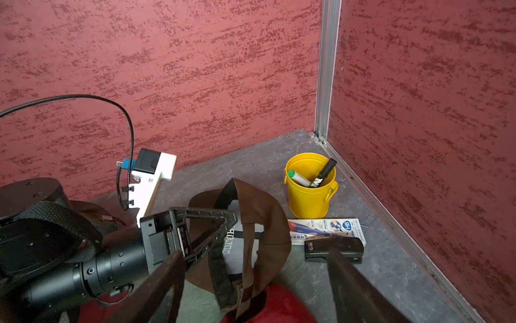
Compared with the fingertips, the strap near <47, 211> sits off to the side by 7.1 in to the left.
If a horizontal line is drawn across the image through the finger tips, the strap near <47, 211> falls above it.
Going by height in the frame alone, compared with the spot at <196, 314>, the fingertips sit higher.
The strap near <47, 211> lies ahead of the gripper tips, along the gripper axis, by 2.1 in.
